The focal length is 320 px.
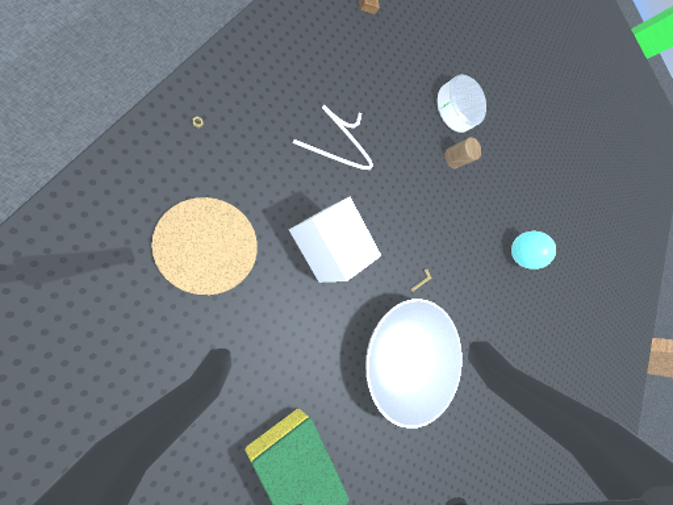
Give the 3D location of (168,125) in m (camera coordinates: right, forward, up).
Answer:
(-0.176, 0.336, 0.133)

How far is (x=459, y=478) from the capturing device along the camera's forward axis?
47.4cm

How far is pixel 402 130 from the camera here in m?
0.490

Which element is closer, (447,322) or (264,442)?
(264,442)

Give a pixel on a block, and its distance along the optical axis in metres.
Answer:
(335, 242), 0.336 metres

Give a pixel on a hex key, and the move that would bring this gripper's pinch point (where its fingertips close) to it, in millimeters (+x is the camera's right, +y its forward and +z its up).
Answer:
[422, 282], offset (120, 331, 2)

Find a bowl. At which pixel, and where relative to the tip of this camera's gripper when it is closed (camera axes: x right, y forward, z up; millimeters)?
(413, 363), offset (101, 308, -110)

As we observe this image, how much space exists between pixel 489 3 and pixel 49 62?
1196 millimetres

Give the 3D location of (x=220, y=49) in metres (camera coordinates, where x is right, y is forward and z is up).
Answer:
(-0.134, 0.370, 0.234)

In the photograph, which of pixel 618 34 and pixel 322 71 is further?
pixel 618 34

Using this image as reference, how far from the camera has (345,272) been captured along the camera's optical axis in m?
0.338

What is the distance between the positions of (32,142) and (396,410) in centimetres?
118.4

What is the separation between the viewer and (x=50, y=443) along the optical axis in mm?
268

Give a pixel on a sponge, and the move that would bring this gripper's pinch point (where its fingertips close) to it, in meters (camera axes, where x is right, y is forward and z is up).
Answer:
(296,464), offset (-0.047, 0.185, -0.171)

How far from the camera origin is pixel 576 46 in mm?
790

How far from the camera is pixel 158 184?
1.068ft

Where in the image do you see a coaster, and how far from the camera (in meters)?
(204,246), 0.336 meters

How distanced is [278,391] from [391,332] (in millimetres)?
167

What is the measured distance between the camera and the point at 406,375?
1.452ft

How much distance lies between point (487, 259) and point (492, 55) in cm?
40.0

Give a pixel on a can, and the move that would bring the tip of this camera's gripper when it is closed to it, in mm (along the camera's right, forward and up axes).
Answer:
(462, 103), offset (193, 367, 282)

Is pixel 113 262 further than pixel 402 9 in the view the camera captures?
No

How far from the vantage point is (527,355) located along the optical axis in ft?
1.896
